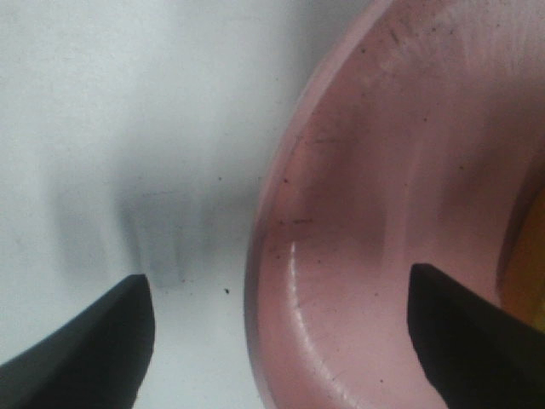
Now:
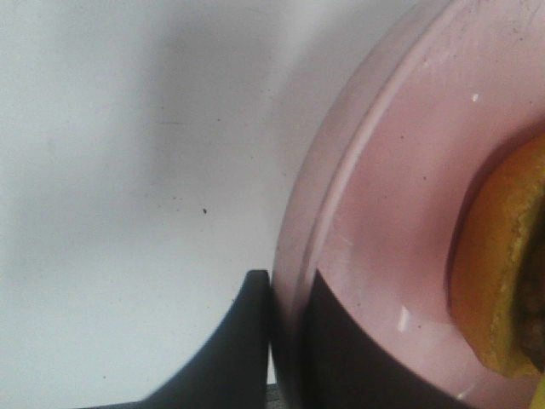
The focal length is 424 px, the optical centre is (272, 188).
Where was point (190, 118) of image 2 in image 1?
[181, 182]
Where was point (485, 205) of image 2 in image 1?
out of view
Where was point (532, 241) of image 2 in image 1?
out of view
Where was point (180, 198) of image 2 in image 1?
[191, 279]
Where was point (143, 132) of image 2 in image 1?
[123, 211]
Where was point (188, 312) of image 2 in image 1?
[232, 404]
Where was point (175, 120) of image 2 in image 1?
[162, 189]
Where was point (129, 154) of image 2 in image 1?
[112, 239]
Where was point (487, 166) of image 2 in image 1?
out of view
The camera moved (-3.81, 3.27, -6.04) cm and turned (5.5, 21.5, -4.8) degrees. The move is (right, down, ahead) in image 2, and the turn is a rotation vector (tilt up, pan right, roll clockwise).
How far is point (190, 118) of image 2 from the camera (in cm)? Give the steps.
Same point in image 1: (181, 182)
Lens distortion: small
With the camera's turn undone = (181, 182) rotated by (-5.5, -21.5, 4.8) degrees = (-11, 209)
Disparity in x = -11 - 190 = -201 px
Pixels from centre = -11 - 272 = -283 px
Depth = (focal length * move right - pixels from centre * move ahead) / disparity = (424 * (-3.81) - (-283) * (-6.04)) / (-201) = (-1615.44 - 1709.32) / (-201) = -3324.76 / (-201) = 16.5 cm
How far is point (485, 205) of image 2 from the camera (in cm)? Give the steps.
Same point in image 1: out of view, so can't triangulate
Depth by eye ≈ 14.2 cm
